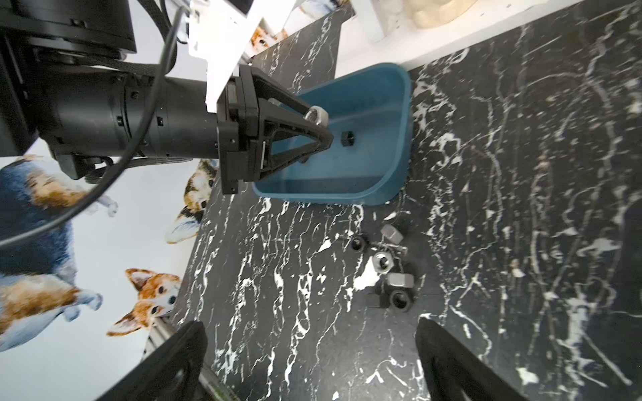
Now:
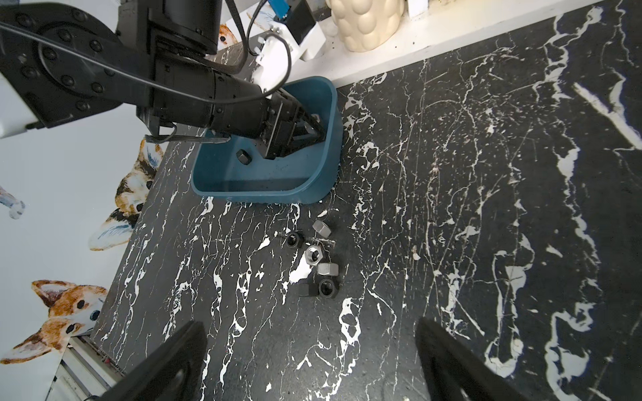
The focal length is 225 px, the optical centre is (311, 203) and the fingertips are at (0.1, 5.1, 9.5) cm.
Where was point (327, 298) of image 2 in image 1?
[401, 311]
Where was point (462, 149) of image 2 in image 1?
[587, 137]
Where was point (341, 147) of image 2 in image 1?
[411, 141]
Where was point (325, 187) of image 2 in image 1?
[394, 188]
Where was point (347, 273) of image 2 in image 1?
[424, 285]
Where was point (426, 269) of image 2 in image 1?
[534, 290]
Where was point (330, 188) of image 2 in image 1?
[399, 188]
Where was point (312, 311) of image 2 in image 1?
[381, 323]
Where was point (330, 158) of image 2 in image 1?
[403, 156]
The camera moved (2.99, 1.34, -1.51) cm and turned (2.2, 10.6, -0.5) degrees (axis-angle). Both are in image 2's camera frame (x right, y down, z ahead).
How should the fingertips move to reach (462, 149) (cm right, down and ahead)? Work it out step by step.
Same point in image 1: (587, 137)
Lens distortion: small
Corrected for the turn = (587, 137) rotated by (-2.2, -10.6, 0.5) degrees = (500, 159)
Shift in x = 500 - 462 = 38 px
Pixels from centre = 500 - 311 = 189 px
Depth = (focal length · move right - pixels from centre · move ahead) / shift = (225 · 2.99 - 189 · (-1.51)) / 38 = (672.75 - (-285.39)) / 38 = 958.14 / 38 = 25.2 cm
Right of the camera ≈ 17.0 cm
Down from the camera ≈ -5.6 cm
Offset = (right, down, depth) - fingertips = (17.0, -5.6, 25.2) - (0.1, 5.1, 9.5) = (16.9, -10.7, 15.7) cm
Would the fingertips close on that exact spot? no
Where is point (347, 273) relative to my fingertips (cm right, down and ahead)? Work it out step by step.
Same point in image 1: (424, 285)
Lens distortion: small
Corrected for the turn = (424, 285) rotated by (-2.2, -10.6, 0.5) degrees = (376, 290)
Shift in x = 376 - 347 = 29 px
Pixels from centre = 376 - 311 = 65 px
Depth = (focal length · move right - pixels from centre · move ahead) / shift = (225 · 2.99 - 65 · (-1.51)) / 29 = (672.75 - (-98.15)) / 29 = 770.9 / 29 = 26.6 cm
Right of the camera ≈ 4.3 cm
Down from the camera ≈ 7.7 cm
Offset = (right, down, depth) - fingertips = (4.3, 7.7, 26.6) - (0.1, 5.1, 9.5) = (4.2, 2.6, 17.1) cm
Would the fingertips close on that exact spot? no
